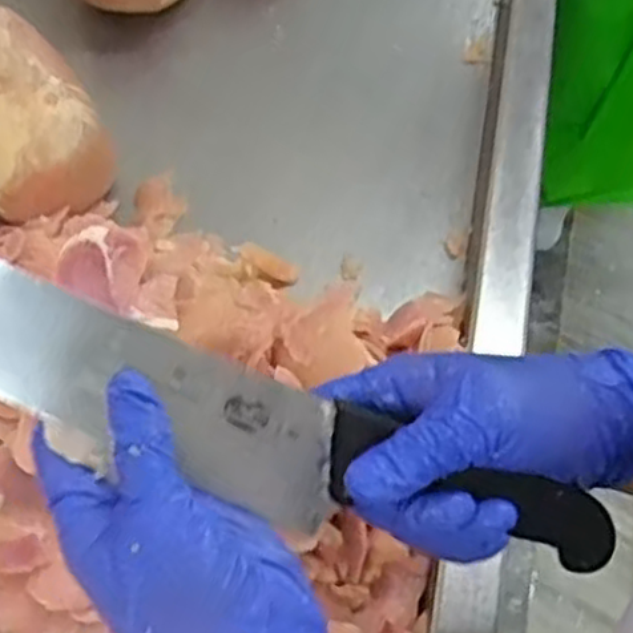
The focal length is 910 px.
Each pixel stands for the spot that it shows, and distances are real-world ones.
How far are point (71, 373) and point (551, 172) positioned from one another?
4.131 ft

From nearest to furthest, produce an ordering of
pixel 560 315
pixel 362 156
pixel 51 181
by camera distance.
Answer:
pixel 51 181, pixel 362 156, pixel 560 315

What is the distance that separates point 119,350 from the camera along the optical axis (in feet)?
1.071

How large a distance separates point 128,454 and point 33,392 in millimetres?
43

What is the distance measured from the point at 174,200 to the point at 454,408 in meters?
0.394

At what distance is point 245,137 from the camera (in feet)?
2.556

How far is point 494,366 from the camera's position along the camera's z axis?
37.0cm

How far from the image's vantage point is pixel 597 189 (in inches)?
59.53

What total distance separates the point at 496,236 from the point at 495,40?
234 millimetres

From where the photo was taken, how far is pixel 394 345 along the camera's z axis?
23.24 inches

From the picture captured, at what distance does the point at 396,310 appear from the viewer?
2.111 feet

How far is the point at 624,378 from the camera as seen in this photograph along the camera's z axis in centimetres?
37.0

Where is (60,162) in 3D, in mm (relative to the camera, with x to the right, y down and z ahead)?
(-174, -104, 609)

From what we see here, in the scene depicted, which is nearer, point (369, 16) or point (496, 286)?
point (496, 286)

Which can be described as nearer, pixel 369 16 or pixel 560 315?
pixel 369 16

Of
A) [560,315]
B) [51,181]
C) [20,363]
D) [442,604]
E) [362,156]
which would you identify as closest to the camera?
[20,363]

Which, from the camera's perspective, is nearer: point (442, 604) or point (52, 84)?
point (442, 604)

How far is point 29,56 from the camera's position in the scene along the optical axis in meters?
0.624

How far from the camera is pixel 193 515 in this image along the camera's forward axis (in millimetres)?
291

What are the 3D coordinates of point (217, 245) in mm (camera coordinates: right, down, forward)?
(-73, -52, 665)

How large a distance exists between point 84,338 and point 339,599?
10.51 inches

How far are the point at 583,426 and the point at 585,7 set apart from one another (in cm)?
105.0

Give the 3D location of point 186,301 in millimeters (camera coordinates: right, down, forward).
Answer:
(-84, -10, 583)
